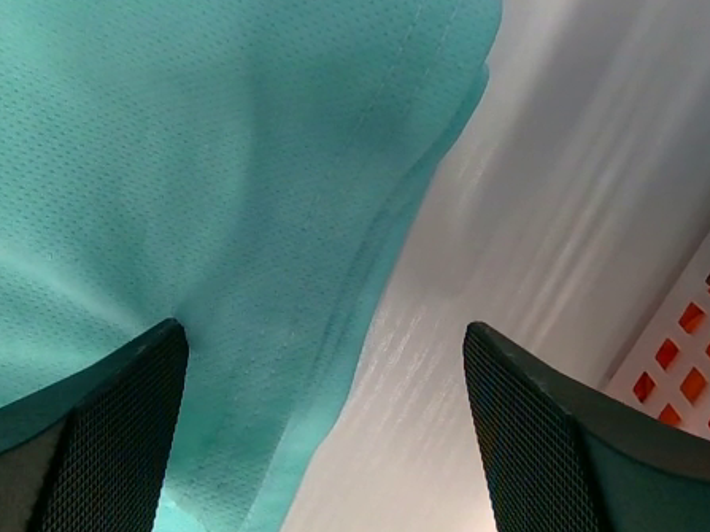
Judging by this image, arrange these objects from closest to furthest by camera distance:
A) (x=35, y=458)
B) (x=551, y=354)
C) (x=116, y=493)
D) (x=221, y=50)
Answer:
(x=35, y=458) < (x=116, y=493) < (x=221, y=50) < (x=551, y=354)

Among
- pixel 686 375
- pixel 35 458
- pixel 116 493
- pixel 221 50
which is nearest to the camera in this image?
pixel 35 458

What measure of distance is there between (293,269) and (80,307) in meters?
0.05

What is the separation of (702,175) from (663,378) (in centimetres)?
5.2

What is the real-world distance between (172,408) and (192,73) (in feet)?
0.23

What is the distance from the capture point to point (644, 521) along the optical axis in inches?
2.54

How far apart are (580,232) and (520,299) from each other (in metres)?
0.02

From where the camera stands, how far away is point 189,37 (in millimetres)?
119

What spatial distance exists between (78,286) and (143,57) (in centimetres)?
5.2

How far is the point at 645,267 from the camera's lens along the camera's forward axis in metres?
0.17

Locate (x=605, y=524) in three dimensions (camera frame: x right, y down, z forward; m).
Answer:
(0.029, 0.030, 0.073)

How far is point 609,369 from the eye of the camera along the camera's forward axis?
0.18 metres

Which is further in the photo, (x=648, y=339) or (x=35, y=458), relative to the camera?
(x=648, y=339)

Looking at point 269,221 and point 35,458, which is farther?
point 269,221

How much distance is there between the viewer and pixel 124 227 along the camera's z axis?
0.435ft

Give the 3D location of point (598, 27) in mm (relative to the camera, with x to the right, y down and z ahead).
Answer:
(53, -52, 137)

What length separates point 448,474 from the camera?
192 millimetres

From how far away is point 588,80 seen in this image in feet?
0.47

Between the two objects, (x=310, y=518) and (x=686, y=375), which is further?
(x=310, y=518)

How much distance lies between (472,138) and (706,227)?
7.2cm

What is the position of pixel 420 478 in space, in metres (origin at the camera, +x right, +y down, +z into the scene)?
(0.020, 0.065, 0.191)

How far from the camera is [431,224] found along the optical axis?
0.15m

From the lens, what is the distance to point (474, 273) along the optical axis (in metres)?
0.16
